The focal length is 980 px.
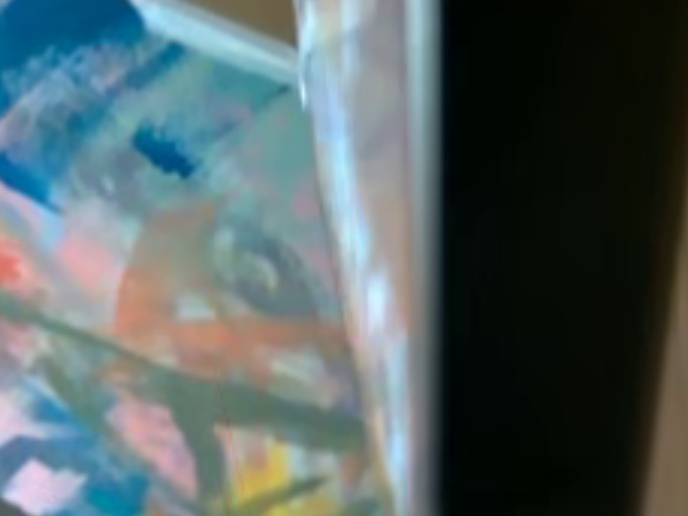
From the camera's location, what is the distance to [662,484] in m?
0.407

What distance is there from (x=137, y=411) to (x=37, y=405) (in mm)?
127

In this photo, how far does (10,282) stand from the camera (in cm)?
107.6

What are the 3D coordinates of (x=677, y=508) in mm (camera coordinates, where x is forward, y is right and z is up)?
(391, 137, -103)

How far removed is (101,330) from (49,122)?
0.913ft

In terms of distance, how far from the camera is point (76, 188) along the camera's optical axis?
0.970m

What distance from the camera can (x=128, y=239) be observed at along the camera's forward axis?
1.008 metres

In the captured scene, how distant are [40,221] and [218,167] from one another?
8.38 inches

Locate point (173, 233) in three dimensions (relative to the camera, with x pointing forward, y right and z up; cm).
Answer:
(99.2, -16.8, 2.3)

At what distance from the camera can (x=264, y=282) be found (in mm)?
1018

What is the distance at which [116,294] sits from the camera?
3.498 ft

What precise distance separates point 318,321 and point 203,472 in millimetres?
339

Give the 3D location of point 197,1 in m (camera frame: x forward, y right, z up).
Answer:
(0.809, -0.117, 0.207)

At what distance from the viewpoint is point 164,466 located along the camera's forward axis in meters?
1.270

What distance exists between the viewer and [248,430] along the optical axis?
1190mm

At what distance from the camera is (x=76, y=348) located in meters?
1.135
